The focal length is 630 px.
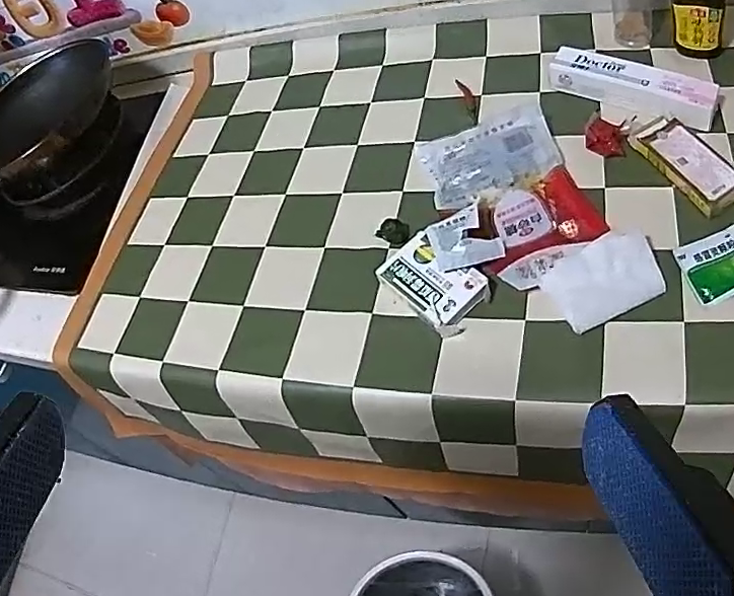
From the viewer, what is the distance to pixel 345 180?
71.3 centimetres

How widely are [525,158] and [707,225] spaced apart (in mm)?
210

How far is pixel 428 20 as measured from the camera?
81.5 centimetres

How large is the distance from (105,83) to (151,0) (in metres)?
0.189

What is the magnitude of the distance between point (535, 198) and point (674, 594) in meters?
0.570

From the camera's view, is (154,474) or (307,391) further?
(154,474)

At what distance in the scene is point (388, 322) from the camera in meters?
0.595

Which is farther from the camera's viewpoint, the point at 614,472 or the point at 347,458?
the point at 347,458

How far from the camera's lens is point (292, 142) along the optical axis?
77.9 cm

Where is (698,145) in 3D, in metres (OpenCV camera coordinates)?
(0.351, -0.149, 0.575)

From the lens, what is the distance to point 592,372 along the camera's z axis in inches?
20.10

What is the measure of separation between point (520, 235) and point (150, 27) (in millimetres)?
704

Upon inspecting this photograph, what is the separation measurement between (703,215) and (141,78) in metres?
0.897

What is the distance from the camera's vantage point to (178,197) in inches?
30.82

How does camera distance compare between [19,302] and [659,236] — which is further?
[19,302]

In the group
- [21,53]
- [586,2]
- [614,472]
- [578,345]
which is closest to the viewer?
[614,472]

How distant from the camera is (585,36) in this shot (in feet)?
2.401

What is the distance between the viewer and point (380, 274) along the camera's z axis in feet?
2.060

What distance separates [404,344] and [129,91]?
0.709 meters

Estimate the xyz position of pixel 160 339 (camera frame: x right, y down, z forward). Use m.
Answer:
(-0.226, 0.049, 0.661)

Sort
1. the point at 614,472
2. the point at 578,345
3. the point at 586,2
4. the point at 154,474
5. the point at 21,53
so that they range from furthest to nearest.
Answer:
the point at 154,474 → the point at 21,53 → the point at 586,2 → the point at 578,345 → the point at 614,472

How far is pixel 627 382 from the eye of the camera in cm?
49.5

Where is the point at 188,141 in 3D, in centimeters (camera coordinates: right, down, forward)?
(-25.6, -22.1, 84.6)
